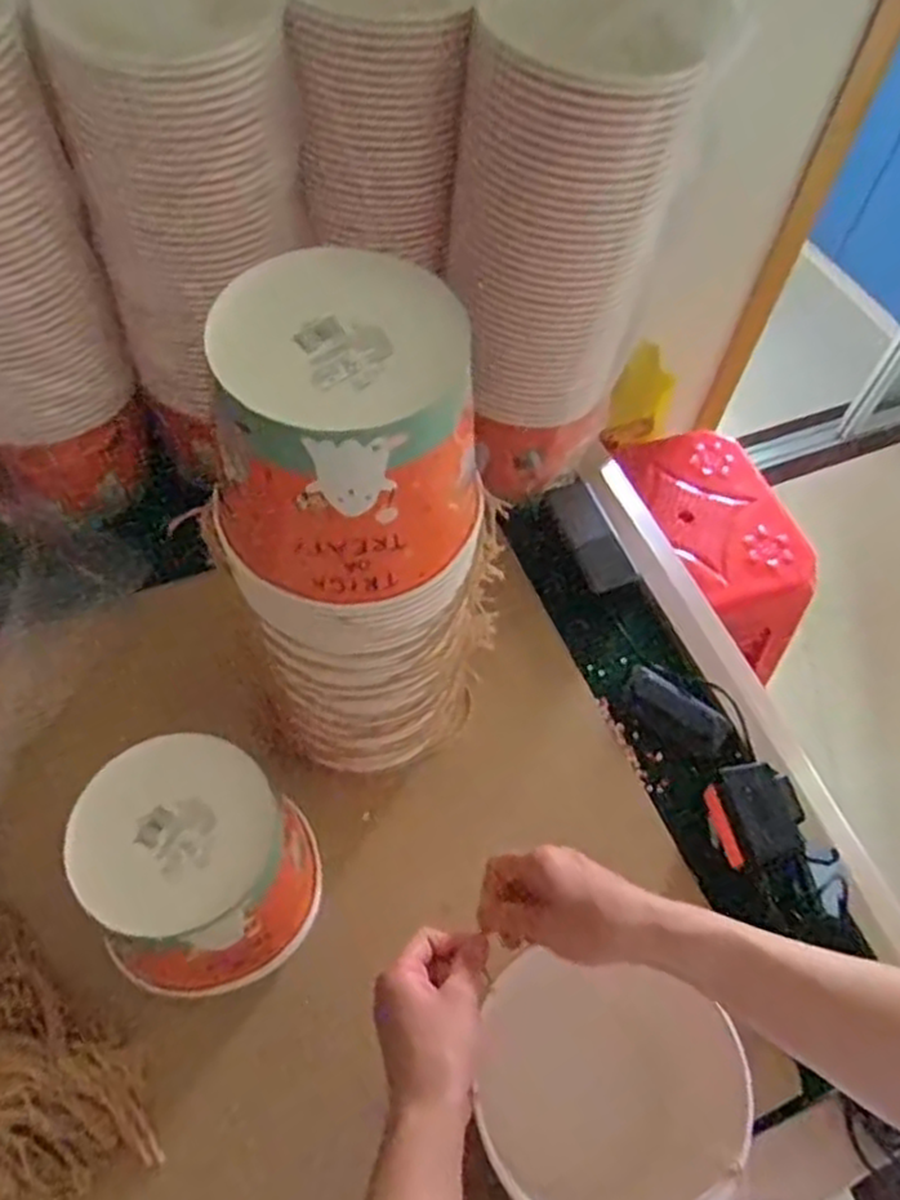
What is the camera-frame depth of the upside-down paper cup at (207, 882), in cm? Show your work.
Opposite edges: (192, 732), (192, 998)
True size parallel to the image plane: about 18.5 cm
Size in pixels = 998 - 732 = 266 px
Focal length: about 800 px
Distance = focal length * true size / size in pixels = 800 * 18.5 / 266 = 55.6 cm
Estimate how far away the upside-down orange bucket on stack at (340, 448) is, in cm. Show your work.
Opposite edges: (345, 248), (345, 606)
True size parallel to the image plane: about 19.3 cm
Size in pixels = 606 - 248 = 358 px
Distance = focal length * true size / size in pixels = 800 * 19.3 / 358 = 43.1 cm
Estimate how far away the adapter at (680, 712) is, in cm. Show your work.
Opposite edges: (627, 681), (726, 745)
True size parallel to the image plane: about 10.8 cm
Size in pixels = sqrt((726 - 627)^2 + (745 - 681)^2) = 118 px
Distance = focal length * true size / size in pixels = 800 * 10.8 / 118 = 73.2 cm
